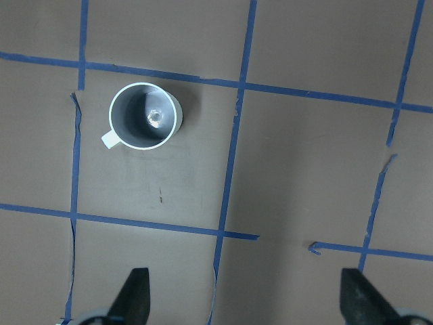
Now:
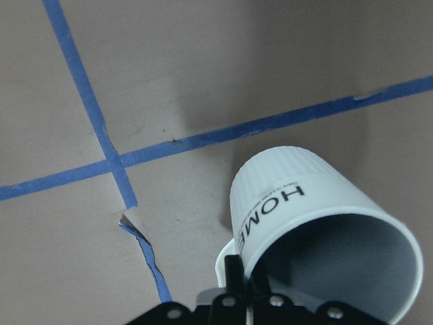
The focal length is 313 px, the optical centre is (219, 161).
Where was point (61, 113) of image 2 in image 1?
[67, 31]
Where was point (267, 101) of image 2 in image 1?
[162, 63]
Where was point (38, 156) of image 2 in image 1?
[46, 46]
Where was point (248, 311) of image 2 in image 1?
on the gripper
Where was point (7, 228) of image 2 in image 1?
[11, 77]
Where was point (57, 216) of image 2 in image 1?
[40, 80]
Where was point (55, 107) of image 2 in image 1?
[66, 28]
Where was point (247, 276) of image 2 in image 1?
on the gripper
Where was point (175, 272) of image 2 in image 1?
[88, 135]
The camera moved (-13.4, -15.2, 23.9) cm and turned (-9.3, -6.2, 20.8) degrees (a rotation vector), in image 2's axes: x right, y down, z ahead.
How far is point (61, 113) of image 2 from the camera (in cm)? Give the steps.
Match in image 1: (67, 31)
Lens distortion: small
Corrected for the turn = (67, 31) rotated by (9.3, 6.2, -20.8) degrees = (53, 37)
Disparity in y = 37 − 113 = -76 px
Pixels from centre = 37 − 161 = -124 px
Depth = (focal length × move down − pixels from centre × move ahead) ÷ disparity = (313 × (-15.2) − (-124) × 23.9) ÷ (-76) = (-4757.6 − (-2963.6)) ÷ (-76) = -1794 ÷ (-76) = 23.6 cm
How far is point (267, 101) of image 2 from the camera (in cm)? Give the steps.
Match in image 1: (162, 63)
Lens distortion: small
Corrected for the turn = (162, 63) rotated by (9.3, 6.2, -20.8) degrees = (152, 30)
Disparity in x = 152 − 267 = -115 px
Pixels from centre = 152 − 219 = -67 px
Depth = (focal length × move right − pixels from centre × move ahead) ÷ disparity = (313 × (-13.4) − (-67) × 23.9) ÷ (-115) = (-4194.2 − (-1601.3)) ÷ (-115) = -2592.9 ÷ (-115) = 22.5 cm
